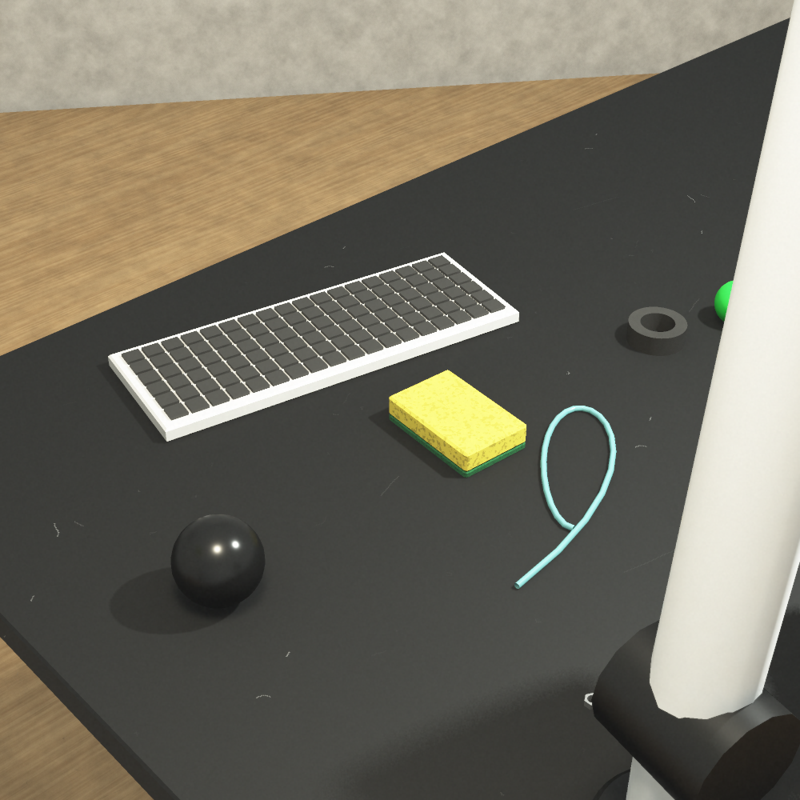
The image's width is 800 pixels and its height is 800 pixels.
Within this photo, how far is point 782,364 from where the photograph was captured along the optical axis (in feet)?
1.847

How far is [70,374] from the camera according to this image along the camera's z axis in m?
1.206

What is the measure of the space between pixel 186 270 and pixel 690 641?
2.470 m

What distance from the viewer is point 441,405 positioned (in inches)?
44.40

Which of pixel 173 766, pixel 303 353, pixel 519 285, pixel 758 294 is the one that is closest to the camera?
pixel 758 294

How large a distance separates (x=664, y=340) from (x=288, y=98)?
2733mm

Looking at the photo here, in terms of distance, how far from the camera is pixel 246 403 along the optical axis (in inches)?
45.25

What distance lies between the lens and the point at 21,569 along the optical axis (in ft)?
3.291

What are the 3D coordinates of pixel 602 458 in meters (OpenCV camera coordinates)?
(0.167, 0.048, 1.110)

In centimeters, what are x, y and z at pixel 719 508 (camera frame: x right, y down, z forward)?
(14.6, 4.9, 61.5)

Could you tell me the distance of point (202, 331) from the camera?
123.2cm

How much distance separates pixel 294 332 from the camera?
1.231 m

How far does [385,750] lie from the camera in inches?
34.16

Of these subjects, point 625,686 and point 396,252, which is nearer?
point 625,686

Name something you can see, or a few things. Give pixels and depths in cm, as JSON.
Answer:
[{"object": "ball", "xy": [218, 561], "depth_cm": 92.9}, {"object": "keyboard", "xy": [306, 344], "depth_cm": 121.5}]

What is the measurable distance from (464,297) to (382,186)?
2117 mm

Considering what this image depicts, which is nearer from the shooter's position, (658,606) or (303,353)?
(658,606)

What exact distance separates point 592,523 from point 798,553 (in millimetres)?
415
